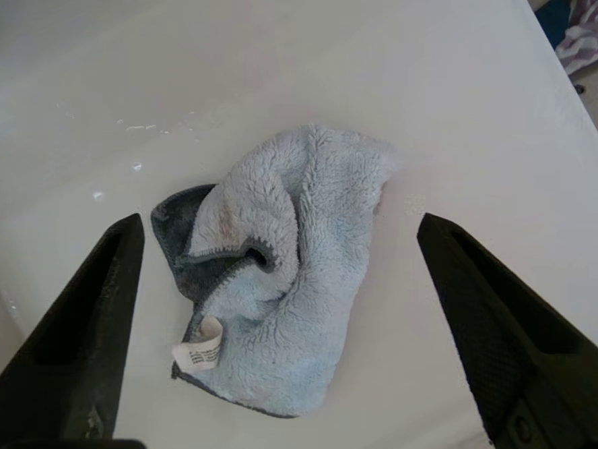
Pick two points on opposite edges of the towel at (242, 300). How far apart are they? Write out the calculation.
Physical size ≈ 14.8 cm
Opposite edges: (217, 396), (289, 130)
Size in pixels = √((289 − 217)² + (396 − 130)²) = 276 px
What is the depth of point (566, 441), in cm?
6.7
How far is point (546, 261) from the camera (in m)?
0.27
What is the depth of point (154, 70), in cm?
27.7
